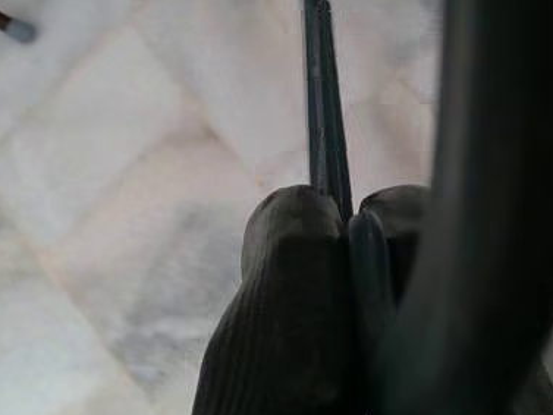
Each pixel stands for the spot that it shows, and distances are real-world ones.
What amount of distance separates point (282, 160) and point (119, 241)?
0.662ft

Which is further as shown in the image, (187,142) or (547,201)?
(187,142)

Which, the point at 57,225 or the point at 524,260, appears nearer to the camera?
the point at 524,260

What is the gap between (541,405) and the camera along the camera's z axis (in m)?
0.066

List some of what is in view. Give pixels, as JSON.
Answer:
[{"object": "thin dark hanger", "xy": [320, 44]}]

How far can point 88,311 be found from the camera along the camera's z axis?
26.36 inches

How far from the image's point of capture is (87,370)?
66.5 centimetres

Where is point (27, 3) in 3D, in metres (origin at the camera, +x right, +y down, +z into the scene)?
(-0.303, -0.249, 0.723)

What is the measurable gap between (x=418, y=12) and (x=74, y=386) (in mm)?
555

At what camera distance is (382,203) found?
0.280 feet

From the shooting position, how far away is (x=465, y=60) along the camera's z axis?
7.3cm

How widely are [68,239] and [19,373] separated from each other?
0.154 metres

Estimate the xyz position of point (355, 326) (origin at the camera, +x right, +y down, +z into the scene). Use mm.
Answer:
(10, 15, 75)

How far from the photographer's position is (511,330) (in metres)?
0.068

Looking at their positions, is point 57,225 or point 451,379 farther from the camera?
point 57,225

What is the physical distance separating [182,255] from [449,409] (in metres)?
0.603

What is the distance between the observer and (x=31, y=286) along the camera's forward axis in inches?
26.86

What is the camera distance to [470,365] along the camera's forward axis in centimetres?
6.7
